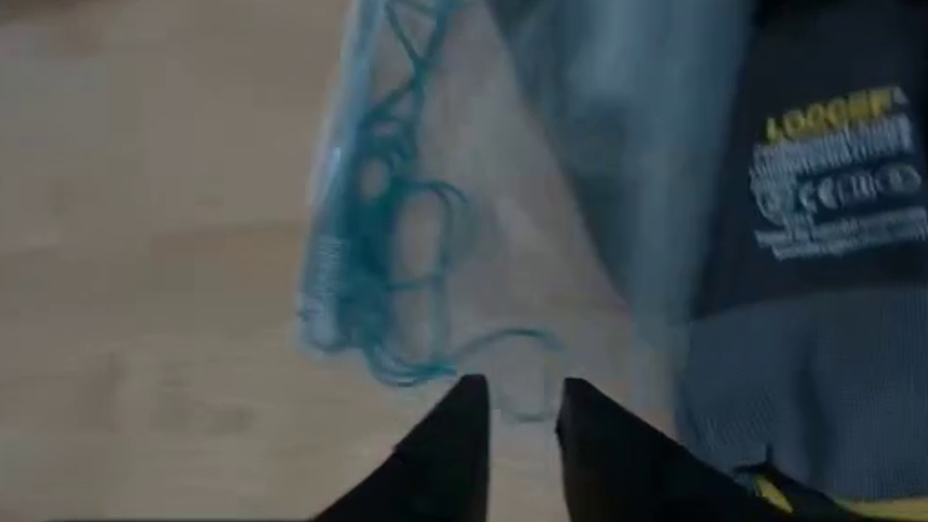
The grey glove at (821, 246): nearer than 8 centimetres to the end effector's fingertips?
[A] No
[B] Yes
A
